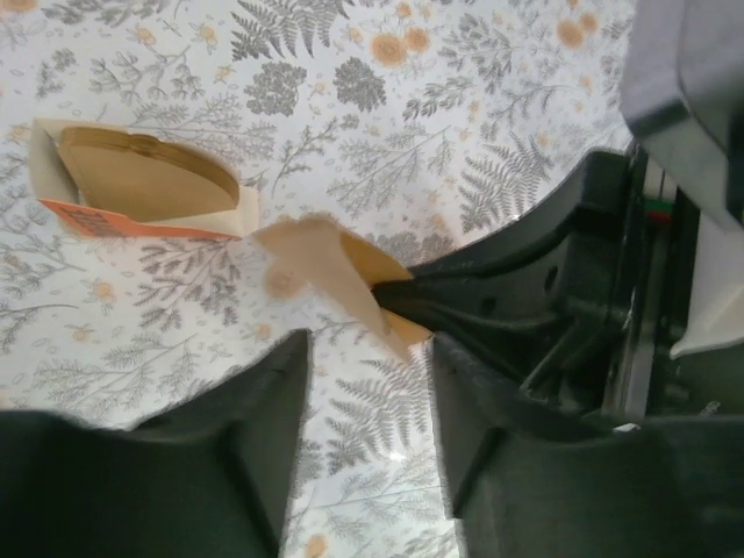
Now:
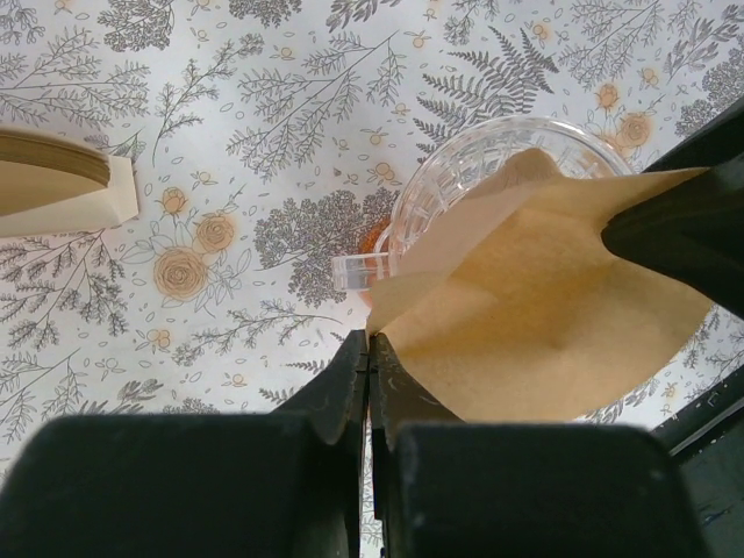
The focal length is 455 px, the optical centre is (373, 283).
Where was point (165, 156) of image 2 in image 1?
[282, 191]
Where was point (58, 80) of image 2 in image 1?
[209, 128]
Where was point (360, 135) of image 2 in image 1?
[422, 193]
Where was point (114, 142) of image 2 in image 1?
[245, 176]
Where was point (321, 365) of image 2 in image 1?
[385, 363]
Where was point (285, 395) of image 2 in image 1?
[355, 387]
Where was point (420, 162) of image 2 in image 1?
[462, 217]
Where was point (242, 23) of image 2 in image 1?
[345, 106]
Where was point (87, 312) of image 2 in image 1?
[207, 304]
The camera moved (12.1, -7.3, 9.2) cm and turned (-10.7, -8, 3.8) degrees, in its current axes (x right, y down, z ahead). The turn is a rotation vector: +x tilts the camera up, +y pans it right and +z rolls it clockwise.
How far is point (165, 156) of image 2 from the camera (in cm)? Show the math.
Same point in image 1: (282, 191)
Lens distortion: small
With the camera's turn undone = (282, 191) rotated by (10.7, 8, -3.8) degrees = (335, 105)
Disparity in x = 335 - 165 = 170 px
Pixels from centre = 335 - 373 = -38 px
Depth = (focal length × move right - pixels from centre × move ahead) / disparity = (455 × 12.1 - (-38) × 9.2) / 170 = (5505.5 - (-349.6)) / 170 = 5855.1 / 170 = 34.4 cm
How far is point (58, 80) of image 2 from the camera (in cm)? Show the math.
Same point in image 1: (209, 128)
Lens distortion: small
With the camera's turn undone = (209, 128) rotated by (10.7, 8, -3.8) degrees = (255, 45)
Disparity in x = 255 - 58 = 197 px
Pixels from centre = 255 - 373 = -118 px
Depth = (focal length × move right - pixels from centre × move ahead) / disparity = (455 × 12.1 - (-118) × 9.2) / 197 = (5505.5 - (-1085.6)) / 197 = 6591.1 / 197 = 33.5 cm
